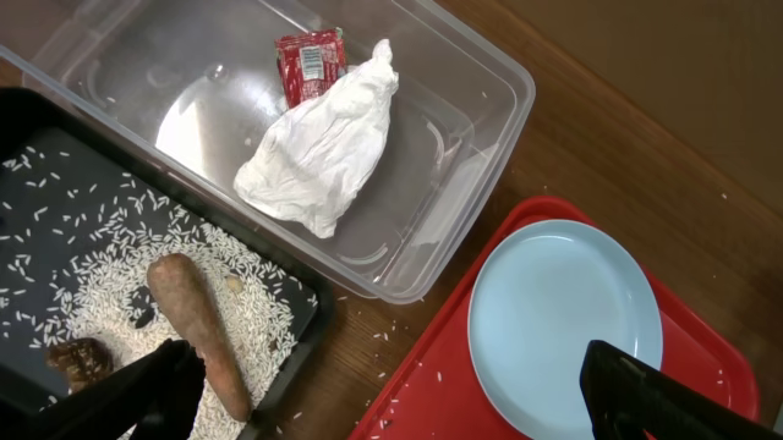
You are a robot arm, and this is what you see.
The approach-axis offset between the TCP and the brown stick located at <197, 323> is 13.7cm.
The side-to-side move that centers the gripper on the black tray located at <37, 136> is 26.1cm left.
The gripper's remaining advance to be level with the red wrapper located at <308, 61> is 27.0cm.
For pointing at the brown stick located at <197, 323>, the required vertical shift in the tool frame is down.
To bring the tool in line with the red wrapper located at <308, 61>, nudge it left.
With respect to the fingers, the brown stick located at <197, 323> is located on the left.
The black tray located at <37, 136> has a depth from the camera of 29.0cm.
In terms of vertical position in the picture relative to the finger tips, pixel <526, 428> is further down.
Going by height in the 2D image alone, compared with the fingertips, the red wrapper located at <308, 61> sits higher.
